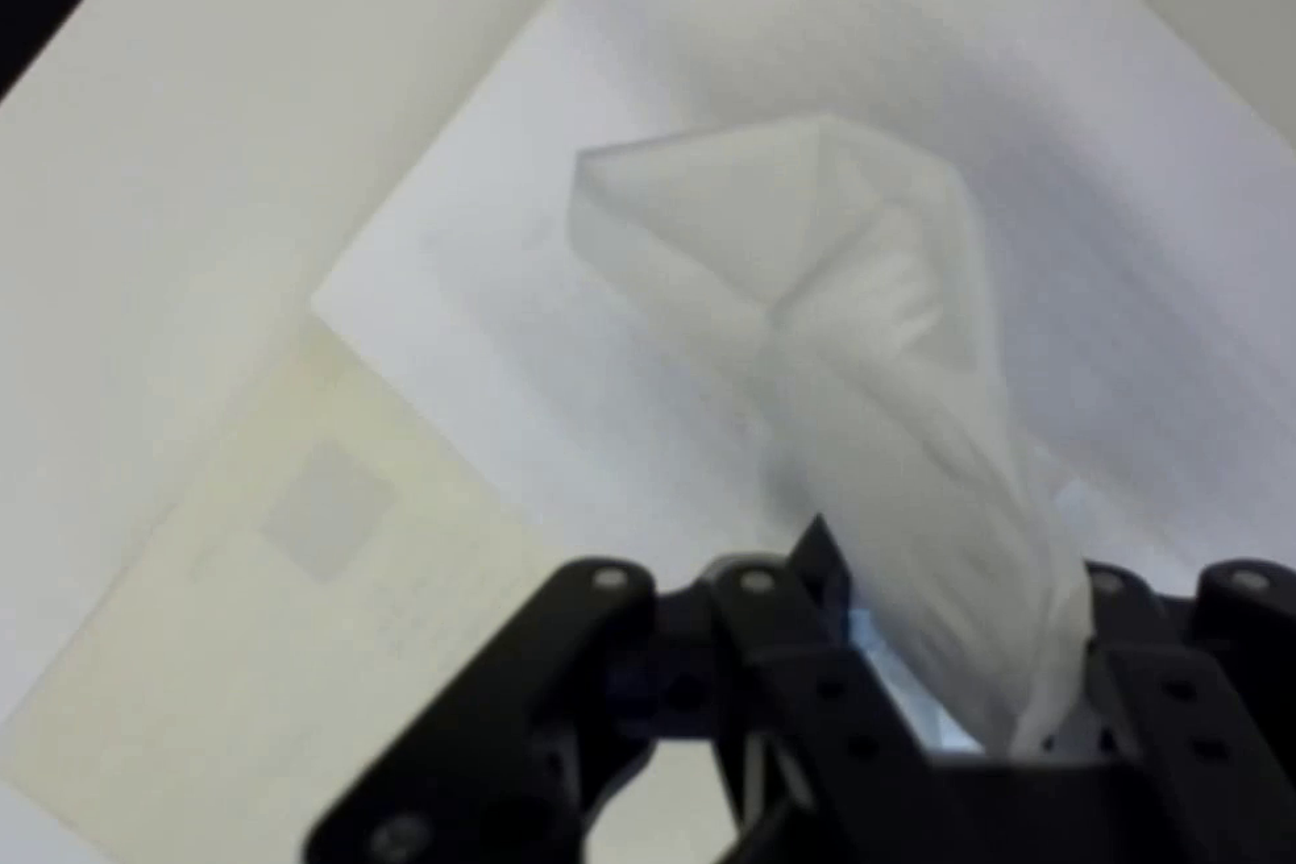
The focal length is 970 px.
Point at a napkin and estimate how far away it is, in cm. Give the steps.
Pixel: (822, 312)
Opposite edges: (703, 133), (1092, 621)
Apparent span = √((1092 − 703)² + (621 − 133)²) = 624 px
Physical span ≈ 8.9 cm
Distance from the camera = focal length × physical span ÷ apparent span = 970 × 8.9 ÷ 624 = 13.8 cm
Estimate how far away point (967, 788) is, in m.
0.092
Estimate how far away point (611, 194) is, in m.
0.150
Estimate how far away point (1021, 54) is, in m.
0.173
